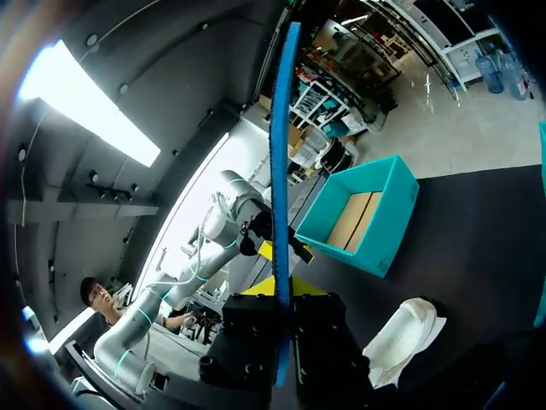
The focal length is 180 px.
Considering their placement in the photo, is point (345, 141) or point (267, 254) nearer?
point (267, 254)

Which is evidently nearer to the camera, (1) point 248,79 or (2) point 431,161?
(2) point 431,161

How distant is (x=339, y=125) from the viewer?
3.332m

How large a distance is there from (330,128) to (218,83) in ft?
9.612

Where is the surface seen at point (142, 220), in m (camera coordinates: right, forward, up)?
(-3.983, 3.834, -0.287)

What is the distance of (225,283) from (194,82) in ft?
12.568

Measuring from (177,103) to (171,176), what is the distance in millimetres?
2087

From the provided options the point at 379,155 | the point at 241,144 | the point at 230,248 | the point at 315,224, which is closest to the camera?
the point at 230,248

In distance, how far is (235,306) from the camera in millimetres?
74

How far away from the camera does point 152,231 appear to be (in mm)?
3948

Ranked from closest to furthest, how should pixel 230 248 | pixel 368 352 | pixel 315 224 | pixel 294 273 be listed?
pixel 368 352 → pixel 230 248 → pixel 315 224 → pixel 294 273

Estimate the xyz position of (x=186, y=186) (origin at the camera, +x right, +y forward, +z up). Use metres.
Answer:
(-2.594, 4.195, 0.628)

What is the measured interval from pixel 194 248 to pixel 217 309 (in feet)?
3.370

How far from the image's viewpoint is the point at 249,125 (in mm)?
4675

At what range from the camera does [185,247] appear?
1304mm

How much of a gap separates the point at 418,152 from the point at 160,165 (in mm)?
5044

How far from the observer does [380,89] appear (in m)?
3.265

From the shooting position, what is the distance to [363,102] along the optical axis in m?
2.437

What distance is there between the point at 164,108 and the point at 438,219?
385.9 cm

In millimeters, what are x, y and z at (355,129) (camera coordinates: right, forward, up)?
(1369, 3050, 1576)

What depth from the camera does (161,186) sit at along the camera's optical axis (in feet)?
13.169

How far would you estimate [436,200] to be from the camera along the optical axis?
0.351 meters

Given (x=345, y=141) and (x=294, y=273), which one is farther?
(x=345, y=141)
